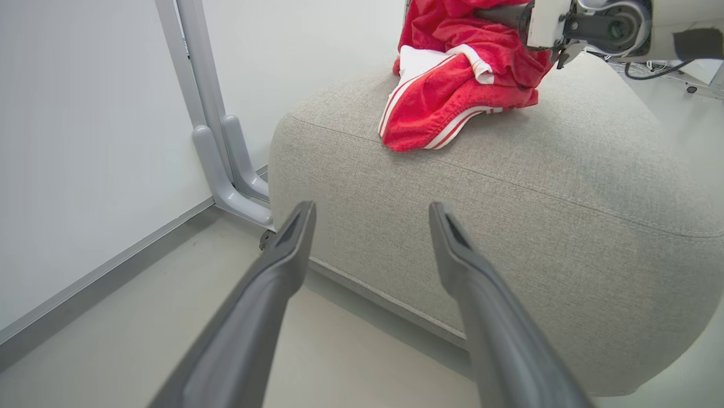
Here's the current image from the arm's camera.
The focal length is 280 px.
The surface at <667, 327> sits 23.3 centimeters from the camera.
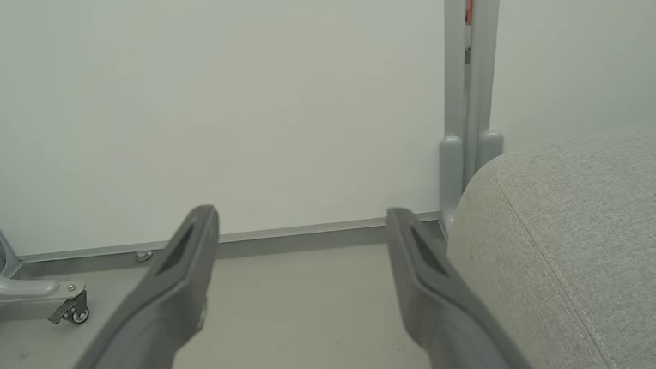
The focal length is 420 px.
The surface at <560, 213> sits 36.4 centimeters from the camera.
